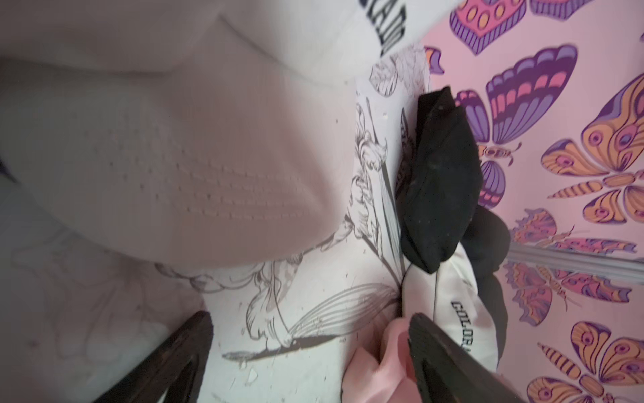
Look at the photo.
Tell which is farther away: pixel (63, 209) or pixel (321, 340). pixel (321, 340)
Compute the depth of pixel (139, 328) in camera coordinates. about 8.1cm
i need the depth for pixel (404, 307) about 25.8cm
